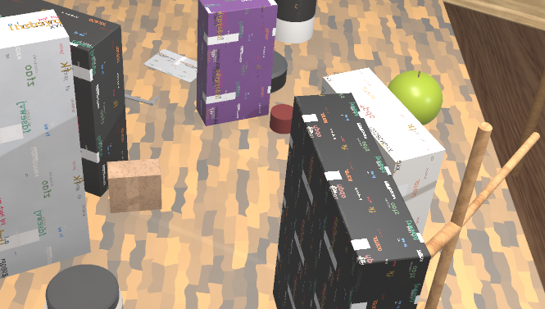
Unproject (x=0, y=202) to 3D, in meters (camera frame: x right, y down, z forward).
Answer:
(-0.277, 0.048, 0.825)

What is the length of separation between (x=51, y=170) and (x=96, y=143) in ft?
0.399

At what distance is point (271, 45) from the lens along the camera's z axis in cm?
108.1

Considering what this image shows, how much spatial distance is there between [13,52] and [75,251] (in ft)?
0.900

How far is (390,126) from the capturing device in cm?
81.4

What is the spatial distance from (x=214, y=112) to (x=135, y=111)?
0.115 m

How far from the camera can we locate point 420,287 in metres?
0.605

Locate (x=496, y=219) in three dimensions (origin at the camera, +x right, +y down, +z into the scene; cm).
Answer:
(28.8, 8.3, 102.1)

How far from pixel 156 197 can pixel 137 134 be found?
0.155 meters

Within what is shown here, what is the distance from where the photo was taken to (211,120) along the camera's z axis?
1123 mm

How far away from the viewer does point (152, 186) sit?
96.5cm

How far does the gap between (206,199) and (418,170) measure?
31.8 centimetres

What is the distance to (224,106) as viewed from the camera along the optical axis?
3.664 feet

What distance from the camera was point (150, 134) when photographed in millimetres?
1103

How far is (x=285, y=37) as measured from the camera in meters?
1.307

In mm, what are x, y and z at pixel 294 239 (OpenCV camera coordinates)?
(21, 82, 772)

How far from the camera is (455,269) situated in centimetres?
94.9
